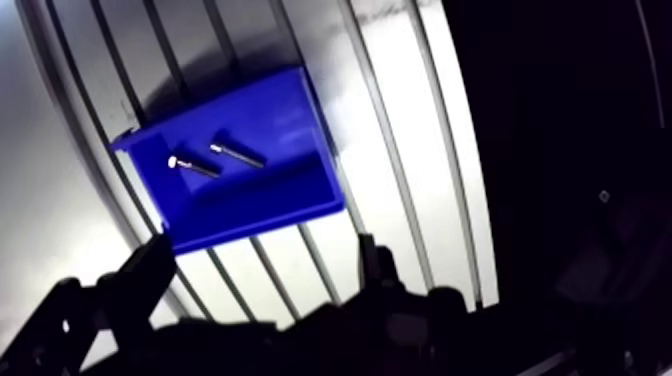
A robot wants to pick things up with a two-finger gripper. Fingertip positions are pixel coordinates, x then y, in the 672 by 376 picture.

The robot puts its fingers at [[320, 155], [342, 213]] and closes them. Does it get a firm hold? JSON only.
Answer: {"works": false, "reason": "off_balance"}

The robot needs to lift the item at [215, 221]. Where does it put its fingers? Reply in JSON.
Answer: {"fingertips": [[242, 188], [276, 232]]}

